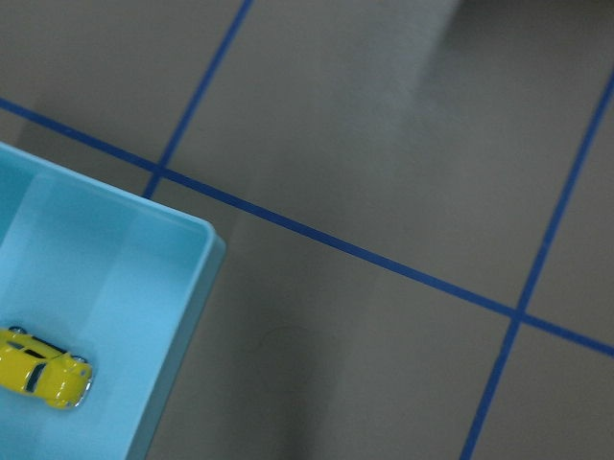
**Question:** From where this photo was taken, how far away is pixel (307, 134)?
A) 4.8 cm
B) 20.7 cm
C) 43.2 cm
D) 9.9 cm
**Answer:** C

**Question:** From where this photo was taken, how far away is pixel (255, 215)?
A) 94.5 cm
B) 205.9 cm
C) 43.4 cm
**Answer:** C

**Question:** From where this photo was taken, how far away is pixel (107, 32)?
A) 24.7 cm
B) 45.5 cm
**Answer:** B

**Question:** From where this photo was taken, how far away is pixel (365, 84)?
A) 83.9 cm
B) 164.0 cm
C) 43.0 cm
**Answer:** C

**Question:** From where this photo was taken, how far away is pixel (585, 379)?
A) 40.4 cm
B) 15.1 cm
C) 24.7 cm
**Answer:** A

